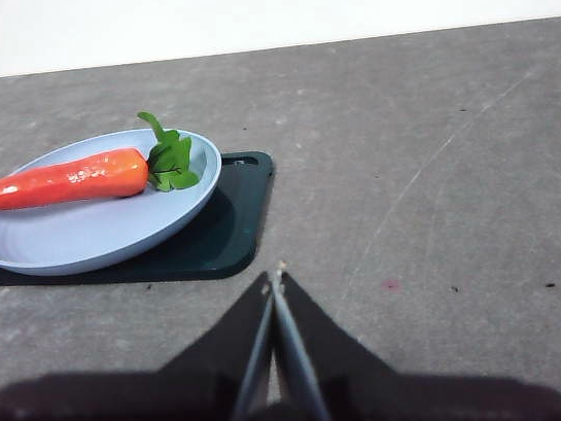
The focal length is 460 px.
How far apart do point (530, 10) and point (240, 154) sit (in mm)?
526

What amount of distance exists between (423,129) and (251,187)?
0.181 metres

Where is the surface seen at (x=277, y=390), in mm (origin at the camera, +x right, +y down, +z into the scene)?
(-2, 91, 239)

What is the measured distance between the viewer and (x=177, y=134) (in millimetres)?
409

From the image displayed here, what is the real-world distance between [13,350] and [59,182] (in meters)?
0.132

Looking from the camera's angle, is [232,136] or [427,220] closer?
[427,220]

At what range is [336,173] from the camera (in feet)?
1.321

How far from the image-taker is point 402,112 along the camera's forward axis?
0.480m

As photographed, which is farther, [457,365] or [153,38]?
[153,38]

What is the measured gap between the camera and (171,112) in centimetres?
56.8

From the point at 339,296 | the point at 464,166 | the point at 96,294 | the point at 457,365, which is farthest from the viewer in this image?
the point at 464,166

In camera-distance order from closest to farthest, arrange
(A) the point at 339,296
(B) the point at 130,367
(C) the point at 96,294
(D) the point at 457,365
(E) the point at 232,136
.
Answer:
(D) the point at 457,365, (B) the point at 130,367, (A) the point at 339,296, (C) the point at 96,294, (E) the point at 232,136

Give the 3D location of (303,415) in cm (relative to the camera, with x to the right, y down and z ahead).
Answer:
(0.4, 3.8, 8.8)

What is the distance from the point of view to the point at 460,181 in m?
0.366

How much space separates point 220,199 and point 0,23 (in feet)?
2.062

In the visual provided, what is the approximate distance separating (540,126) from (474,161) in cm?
8.6

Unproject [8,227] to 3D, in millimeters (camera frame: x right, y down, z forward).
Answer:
(-214, 14, 366)

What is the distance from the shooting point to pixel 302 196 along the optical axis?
0.381m

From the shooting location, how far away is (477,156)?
391 millimetres

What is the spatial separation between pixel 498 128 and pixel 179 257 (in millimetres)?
307

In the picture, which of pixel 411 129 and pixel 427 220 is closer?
pixel 427 220

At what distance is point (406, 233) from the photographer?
1.067 feet

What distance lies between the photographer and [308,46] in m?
0.716
